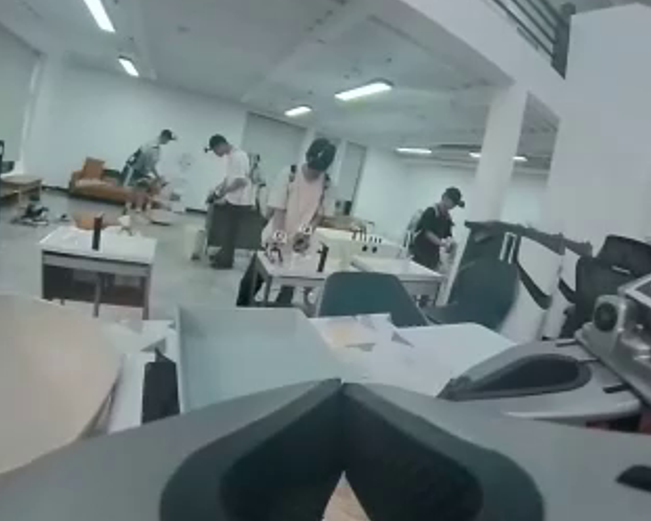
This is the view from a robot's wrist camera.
Taking depth into account, point (306, 137) and point (193, 28) are 289 centimeters apart.
Point (382, 76) lies at roughly 363 centimeters from the camera.
The estimated distance from point (268, 291) to point (174, 99) is 471 centimeters.
Between point (306, 137) and point (520, 241), the one that comes first in depth is point (520, 241).
In camera coordinates, point (268, 291) has a depth of 198 centimeters.
Relative to the camera, point (193, 28) sits at a depth of 318 centimeters.
Looking through the camera, point (174, 99) is about 482 centimeters away.
Point (65, 124) lies at roughly 425 centimeters from the camera.
